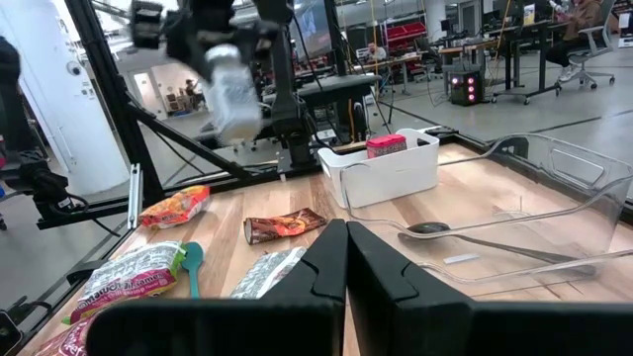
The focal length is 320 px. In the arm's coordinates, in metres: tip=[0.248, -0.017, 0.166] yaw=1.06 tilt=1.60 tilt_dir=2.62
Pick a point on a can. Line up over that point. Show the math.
Can: at (232, 94)
Where the gripper would land: below the picture
Offset right in the picture ≈ -0.099 m
Offset up in the picture ≈ 0.277 m
Picture right, in the arm's axes = (cos(yaw), sin(yaw)) = (cos(1.06), sin(1.06)) = (0.489, 0.872)
Picture up, in the arm's axes = (-sin(yaw), cos(yaw)) = (-0.872, 0.489)
Move = offset right * picture right + offset up * picture up = -0.099 * (0.489, 0.872) + 0.277 * (-0.872, 0.489) = (-0.290, 0.049) m
Goal = tip + move = (0.248, -0.017) + (-0.290, 0.049) = (-0.042, 0.032) m
Distance to move = sqrt((-0.290)^2 + 0.049^2) = 0.294 m
Lined up already (within 0.02 m)? 0.294 >= 0.02, so no
